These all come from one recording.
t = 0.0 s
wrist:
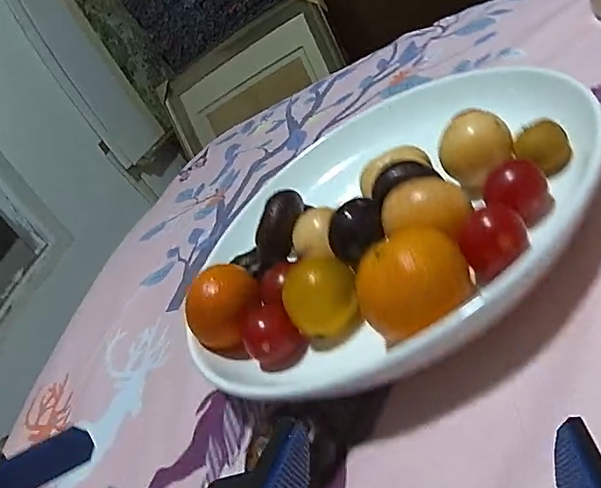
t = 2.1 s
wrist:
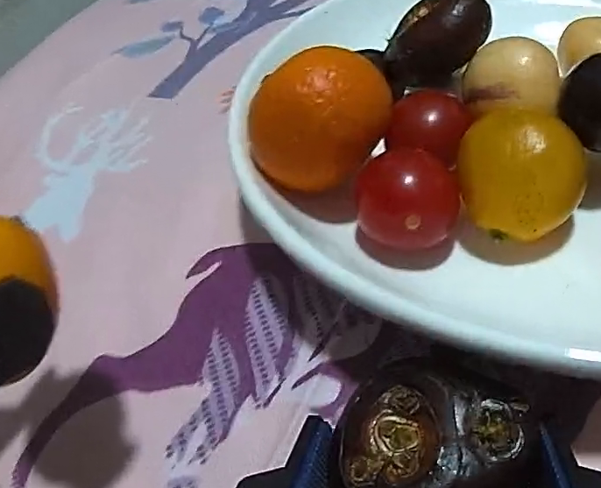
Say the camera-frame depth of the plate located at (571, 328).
4.9 in
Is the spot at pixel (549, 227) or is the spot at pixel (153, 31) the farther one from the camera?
The spot at pixel (153, 31)
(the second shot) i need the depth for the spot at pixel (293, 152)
5.9 in
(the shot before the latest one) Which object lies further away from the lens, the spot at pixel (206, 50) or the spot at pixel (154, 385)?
The spot at pixel (206, 50)
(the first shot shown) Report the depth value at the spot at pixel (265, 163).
21.7 in
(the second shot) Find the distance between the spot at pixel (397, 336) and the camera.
5.7 in
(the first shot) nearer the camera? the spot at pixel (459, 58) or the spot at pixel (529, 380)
The spot at pixel (529, 380)
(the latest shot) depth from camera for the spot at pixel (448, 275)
5.7 in
